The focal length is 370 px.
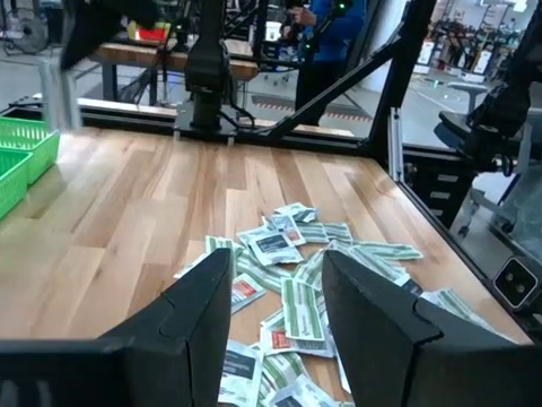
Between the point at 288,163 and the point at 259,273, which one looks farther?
the point at 288,163

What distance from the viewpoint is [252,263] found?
16.52 inches

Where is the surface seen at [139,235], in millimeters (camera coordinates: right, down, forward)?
(-158, 39, 430)

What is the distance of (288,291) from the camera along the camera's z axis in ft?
1.270

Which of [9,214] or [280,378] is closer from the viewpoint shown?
[280,378]

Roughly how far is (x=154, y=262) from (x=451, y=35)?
503.6 centimetres

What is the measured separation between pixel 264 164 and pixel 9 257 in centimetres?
43.3

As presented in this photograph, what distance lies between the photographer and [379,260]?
46.4 cm

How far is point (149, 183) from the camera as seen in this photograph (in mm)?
549

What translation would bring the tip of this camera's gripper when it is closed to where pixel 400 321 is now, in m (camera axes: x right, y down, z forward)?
(0.020, 0.001, -0.043)

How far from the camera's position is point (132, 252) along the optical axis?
0.401 meters

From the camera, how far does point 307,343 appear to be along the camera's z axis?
0.330m

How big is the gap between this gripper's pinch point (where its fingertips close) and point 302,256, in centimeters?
34.5

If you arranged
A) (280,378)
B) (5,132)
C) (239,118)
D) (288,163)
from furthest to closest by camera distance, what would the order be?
(239,118) → (288,163) → (5,132) → (280,378)

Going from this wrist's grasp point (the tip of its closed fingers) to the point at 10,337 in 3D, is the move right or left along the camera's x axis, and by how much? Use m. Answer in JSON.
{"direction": "left", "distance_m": 0.216}

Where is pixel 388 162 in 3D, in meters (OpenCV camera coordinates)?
(0.236, -0.083, 0.752)

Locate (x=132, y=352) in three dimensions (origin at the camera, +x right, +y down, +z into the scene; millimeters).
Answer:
(-13, 14, 34)

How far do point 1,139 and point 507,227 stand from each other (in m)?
3.209

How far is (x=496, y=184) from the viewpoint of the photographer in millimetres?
3149

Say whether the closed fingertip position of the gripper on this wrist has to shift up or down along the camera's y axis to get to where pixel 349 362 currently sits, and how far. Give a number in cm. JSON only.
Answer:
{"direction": "down", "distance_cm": 1.7}

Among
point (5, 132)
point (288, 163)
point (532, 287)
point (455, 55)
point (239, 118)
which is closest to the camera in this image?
point (532, 287)

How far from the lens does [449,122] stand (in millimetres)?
2730

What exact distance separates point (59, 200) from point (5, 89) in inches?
151.85

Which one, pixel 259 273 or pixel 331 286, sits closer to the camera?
pixel 331 286

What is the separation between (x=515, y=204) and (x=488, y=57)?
2.416 metres

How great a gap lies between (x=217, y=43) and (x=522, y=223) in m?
2.830

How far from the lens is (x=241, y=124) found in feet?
2.609
